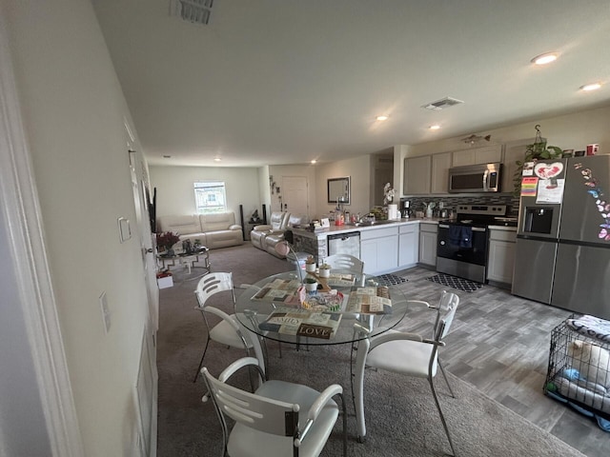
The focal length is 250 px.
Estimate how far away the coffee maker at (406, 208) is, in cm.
513.3
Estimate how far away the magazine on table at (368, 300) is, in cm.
177.1
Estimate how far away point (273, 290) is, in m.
2.000
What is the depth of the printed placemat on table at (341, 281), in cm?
216.6
